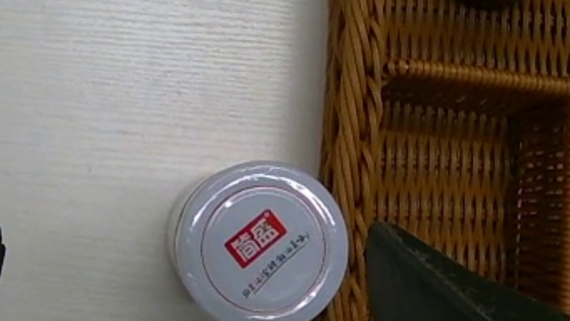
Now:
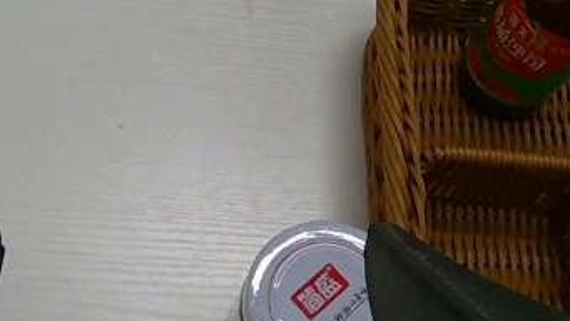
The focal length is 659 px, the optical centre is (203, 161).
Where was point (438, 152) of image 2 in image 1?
[402, 66]
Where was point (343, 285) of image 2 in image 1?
[280, 232]
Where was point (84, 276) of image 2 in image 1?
[21, 168]
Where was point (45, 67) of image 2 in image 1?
out of view
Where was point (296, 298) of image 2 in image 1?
[230, 245]
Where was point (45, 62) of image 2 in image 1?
out of view
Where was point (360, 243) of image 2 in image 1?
[302, 187]
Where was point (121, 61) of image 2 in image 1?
out of view
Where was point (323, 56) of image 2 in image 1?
out of view
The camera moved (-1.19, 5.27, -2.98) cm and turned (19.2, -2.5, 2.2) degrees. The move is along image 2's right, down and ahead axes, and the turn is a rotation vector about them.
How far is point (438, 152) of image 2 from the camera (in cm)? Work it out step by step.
In image 1: (402, 66)
Lens distortion: small
Corrected for the turn = (402, 66) rotated by (-19.2, 2.5, -2.2) degrees = (436, 281)
Shift in y = 281 - 152 = 129 px
Pixels from centre = 281 - 161 = 120 px
Depth = (focal length * move down - pixels from centre * move ahead) / shift = (659 * 5.27 - 120 * (-2.98)) / 129 = (3472.93 - (-357.6)) / 129 = 3830.53 / 129 = 29.7 cm
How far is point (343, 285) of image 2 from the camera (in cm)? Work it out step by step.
In image 1: (280, 232)
Lens distortion: small
Corrected for the turn = (280, 232) rotated by (-19.2, 2.5, -2.2) degrees = (326, 470)
Shift in y = 470 - 285 = 185 px
Pixels from centre = 470 - 161 = 309 px
Depth = (focal length * move down - pixels from centre * move ahead) / shift = (659 * 5.27 - 309 * (-2.98)) / 185 = (3472.93 - (-920.82)) / 185 = 4393.75 / 185 = 23.8 cm
